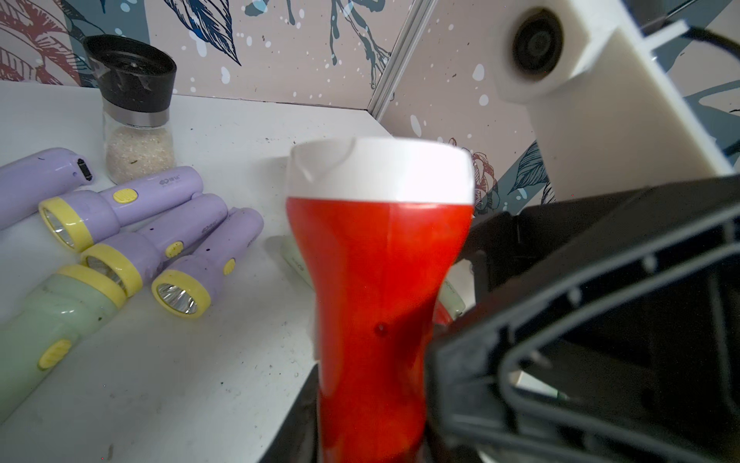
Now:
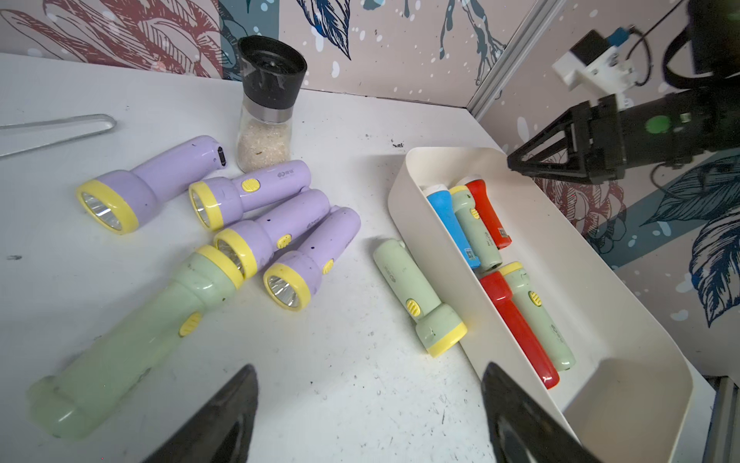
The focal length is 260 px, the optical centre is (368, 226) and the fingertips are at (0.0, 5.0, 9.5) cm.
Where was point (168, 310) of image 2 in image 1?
[22, 343]
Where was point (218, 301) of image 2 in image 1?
[92, 321]
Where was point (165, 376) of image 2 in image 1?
[26, 419]
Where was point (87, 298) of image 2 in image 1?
out of view
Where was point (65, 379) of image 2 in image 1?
out of view
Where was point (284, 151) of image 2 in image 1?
[166, 158]
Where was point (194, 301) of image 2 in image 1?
[58, 327]
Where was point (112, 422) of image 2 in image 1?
out of view
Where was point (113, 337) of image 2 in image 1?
out of view
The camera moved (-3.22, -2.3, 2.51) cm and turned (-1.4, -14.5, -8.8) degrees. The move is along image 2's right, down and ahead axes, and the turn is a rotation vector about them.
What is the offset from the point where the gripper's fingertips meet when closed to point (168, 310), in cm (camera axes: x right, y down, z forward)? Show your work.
Match in image 1: (22, 343)
Lens distortion: small
With the camera's turn undone = (22, 343) rotated by (1.4, 14.5, 8.8) degrees = (153, 272)
Shift in y = 272 - 310 = -38 px
Pixels from centre = 272 - 226 = 46 px
Depth = (focal length * move down - pixels from centre * move ahead) / shift = (260 * (-2.3) - 46 * 2.51) / (-38) = (-598 - 115.46) / (-38) = -713.46 / (-38) = 18.8 cm
Right of the camera ≈ -14.5 cm
Down from the camera ≈ 5.7 cm
Offset = (right, down, depth) - fingertips = (-14.5, 5.7, 18.8) - (0.0, 5.0, 9.5) = (-14.5, 0.7, 9.3) cm
Between the fingers? no
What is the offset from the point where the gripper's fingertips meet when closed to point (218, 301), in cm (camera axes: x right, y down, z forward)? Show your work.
Match in image 1: (92, 321)
Lens distortion: small
With the camera's turn undone = (92, 321) rotated by (1.4, 14.5, 8.8) degrees = (197, 266)
Shift in y = 266 - 301 = -35 px
Pixels from centre = 266 - 226 = 40 px
Depth = (focal length * move down - pixels from centre * move ahead) / shift = (260 * (-2.3) - 40 * 2.51) / (-35) = (-598 - 100.4) / (-35) = -698.4 / (-35) = 20.0 cm
Right of the camera ≈ -11.6 cm
Down from the camera ≈ 5.4 cm
Offset = (right, down, depth) - fingertips = (-11.6, 5.4, 20.0) - (0.0, 5.0, 9.5) = (-11.6, 0.4, 10.5) cm
Between the fingers? no
